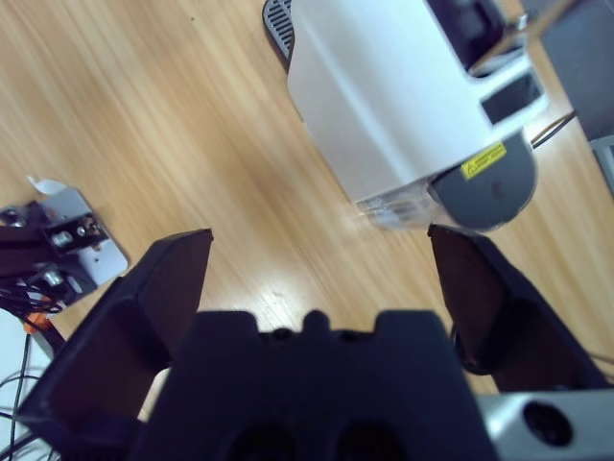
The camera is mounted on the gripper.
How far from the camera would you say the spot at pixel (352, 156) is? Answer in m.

0.299 m

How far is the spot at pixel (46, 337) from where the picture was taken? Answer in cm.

30.8 cm

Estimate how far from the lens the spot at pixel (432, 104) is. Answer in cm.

19.1 cm

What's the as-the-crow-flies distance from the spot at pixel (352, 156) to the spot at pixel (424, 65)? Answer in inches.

4.8 in

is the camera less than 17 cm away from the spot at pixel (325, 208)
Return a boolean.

false

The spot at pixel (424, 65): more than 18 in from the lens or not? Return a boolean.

false

